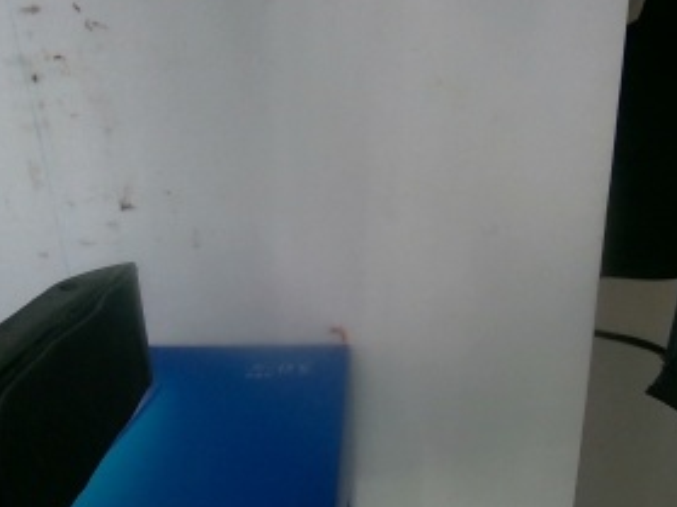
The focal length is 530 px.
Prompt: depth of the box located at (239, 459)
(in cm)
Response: 20.7 centimetres or so.

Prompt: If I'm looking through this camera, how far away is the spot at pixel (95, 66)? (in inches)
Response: Looks like 10.6 inches.

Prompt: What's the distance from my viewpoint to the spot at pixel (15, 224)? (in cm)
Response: Close to 29.5 centimetres.

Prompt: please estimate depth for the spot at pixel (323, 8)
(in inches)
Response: It's 10.1 inches away.

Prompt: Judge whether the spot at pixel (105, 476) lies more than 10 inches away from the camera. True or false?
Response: false

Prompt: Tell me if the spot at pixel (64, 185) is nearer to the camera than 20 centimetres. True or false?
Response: false

